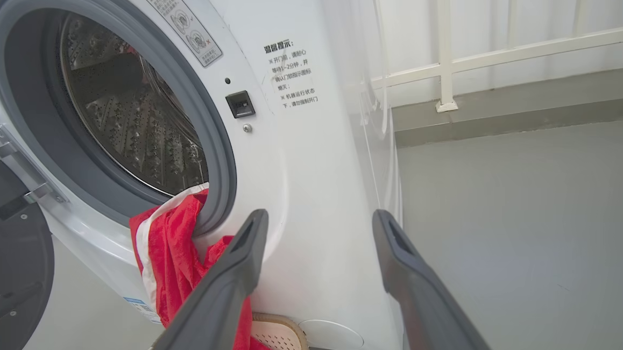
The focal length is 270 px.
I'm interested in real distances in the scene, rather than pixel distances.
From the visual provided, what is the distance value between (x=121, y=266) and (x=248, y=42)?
1.575 feet

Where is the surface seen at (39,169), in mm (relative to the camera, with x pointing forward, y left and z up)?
(388, 415, 8)

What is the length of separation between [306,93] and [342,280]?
222 mm

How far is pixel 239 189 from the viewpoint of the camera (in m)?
0.302

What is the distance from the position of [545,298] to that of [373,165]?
1.444ft

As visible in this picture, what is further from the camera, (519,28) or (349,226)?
(519,28)

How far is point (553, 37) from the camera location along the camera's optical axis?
0.792m

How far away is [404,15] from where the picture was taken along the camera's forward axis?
0.853 m

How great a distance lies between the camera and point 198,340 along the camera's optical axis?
0.056 meters

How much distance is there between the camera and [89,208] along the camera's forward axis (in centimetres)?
41.9

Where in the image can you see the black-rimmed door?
[0, 282]

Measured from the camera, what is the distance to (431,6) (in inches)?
32.26

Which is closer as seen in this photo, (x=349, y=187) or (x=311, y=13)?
(x=311, y=13)

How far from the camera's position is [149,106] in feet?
2.030

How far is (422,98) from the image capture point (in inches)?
40.24

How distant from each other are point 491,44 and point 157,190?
105.4 cm

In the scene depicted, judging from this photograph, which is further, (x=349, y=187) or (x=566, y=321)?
(x=566, y=321)

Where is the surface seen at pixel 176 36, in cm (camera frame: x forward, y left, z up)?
(21.6, 11.1, 11.5)
